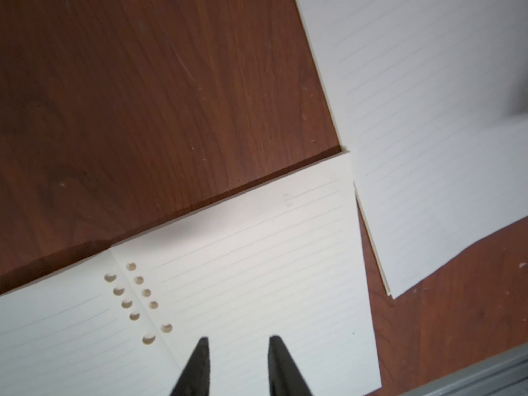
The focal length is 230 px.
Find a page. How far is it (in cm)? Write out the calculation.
Location: (250, 270)
Edge pixels: (170, 348), (364, 269)
Size in pixels = sqrt((364 - 170)**2 + (348 - 269)**2) = 209 px
True size ~ 15.3 cm
Distance from the camera = focal length * true size / size in pixels = 230 * 15.3 / 209 = 16.8 cm
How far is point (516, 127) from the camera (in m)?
0.16
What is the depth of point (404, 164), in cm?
15.2
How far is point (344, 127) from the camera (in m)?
0.14
